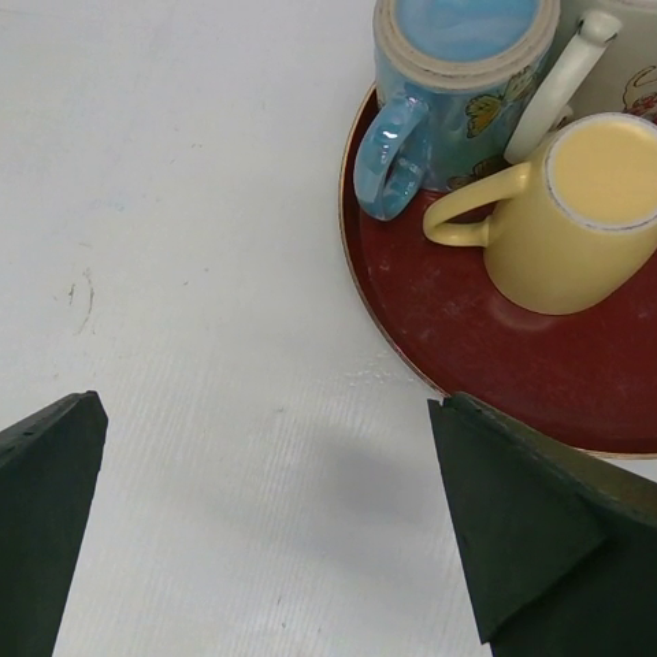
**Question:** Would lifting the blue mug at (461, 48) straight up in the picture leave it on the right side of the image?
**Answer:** Yes.

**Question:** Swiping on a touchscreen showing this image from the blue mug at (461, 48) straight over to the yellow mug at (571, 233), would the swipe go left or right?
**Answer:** Right.

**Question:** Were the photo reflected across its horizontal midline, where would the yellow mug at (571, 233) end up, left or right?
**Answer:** Right.

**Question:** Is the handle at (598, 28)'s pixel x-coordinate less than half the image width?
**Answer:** No.

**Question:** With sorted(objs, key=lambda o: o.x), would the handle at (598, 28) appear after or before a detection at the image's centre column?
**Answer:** After.

